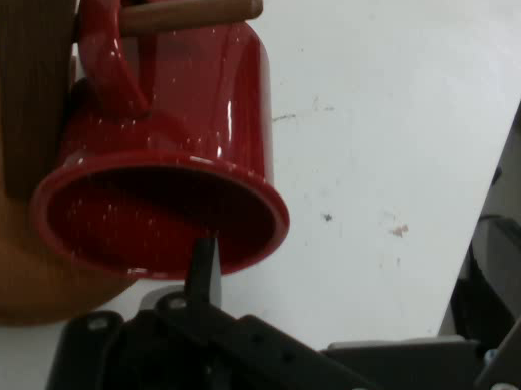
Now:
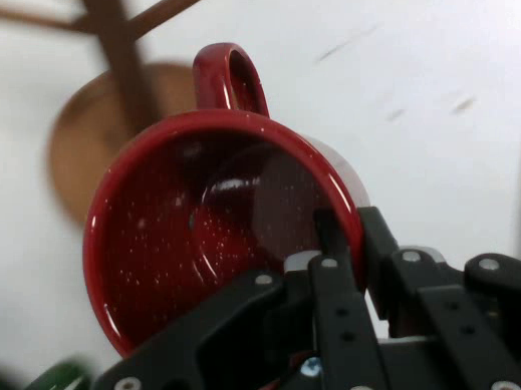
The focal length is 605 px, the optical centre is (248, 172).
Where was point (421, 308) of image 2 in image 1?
on the gripper
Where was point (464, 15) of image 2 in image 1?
[420, 130]
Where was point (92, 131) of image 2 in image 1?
out of view
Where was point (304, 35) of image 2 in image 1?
hidden
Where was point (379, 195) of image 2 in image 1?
[283, 311]
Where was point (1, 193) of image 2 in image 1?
out of view
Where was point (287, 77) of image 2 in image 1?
hidden
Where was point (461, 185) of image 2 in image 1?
[372, 325]
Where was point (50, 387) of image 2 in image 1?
out of view
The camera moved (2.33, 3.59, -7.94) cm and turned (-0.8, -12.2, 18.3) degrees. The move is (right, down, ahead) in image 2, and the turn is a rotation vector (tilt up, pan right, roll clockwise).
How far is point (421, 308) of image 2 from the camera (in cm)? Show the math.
Same point in image 1: it moves with the camera, so can't triangulate
Depth ≈ 12.2 cm
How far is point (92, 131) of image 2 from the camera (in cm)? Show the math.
Same point in image 1: out of view, so can't triangulate
Depth ≈ 40.7 cm
